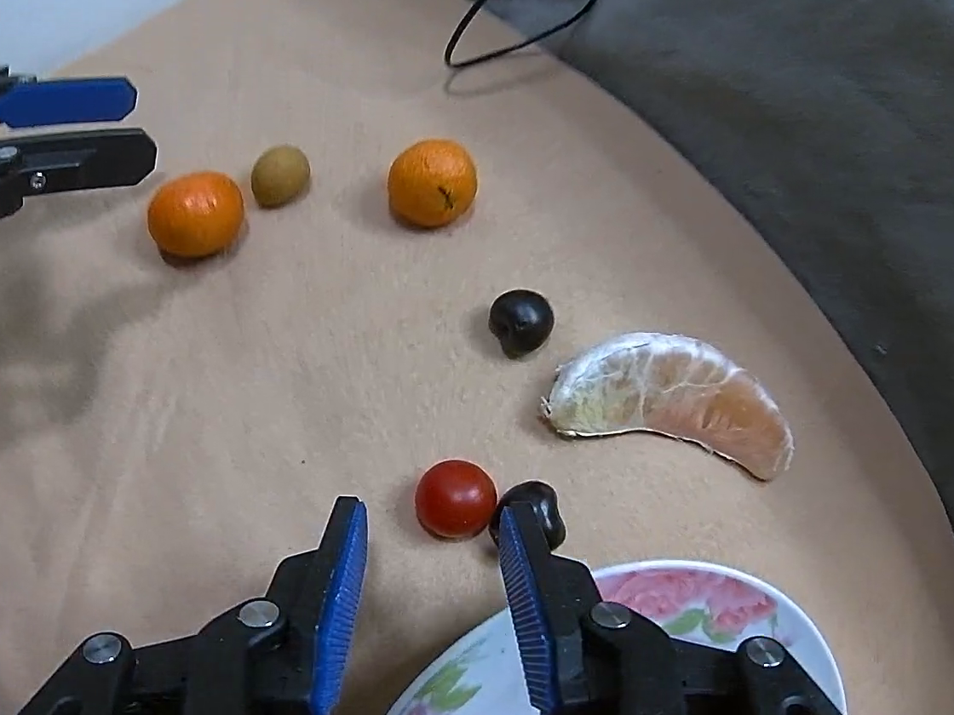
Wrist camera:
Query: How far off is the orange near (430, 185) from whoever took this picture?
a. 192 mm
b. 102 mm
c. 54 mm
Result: a. 192 mm
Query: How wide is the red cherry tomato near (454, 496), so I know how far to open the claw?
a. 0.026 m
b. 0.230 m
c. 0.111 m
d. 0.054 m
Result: a. 0.026 m
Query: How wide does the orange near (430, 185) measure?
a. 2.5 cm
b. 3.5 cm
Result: b. 3.5 cm
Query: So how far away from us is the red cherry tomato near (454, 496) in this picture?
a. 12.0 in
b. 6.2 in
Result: b. 6.2 in
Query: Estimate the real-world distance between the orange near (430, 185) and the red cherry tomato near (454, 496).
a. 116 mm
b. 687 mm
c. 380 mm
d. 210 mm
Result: a. 116 mm
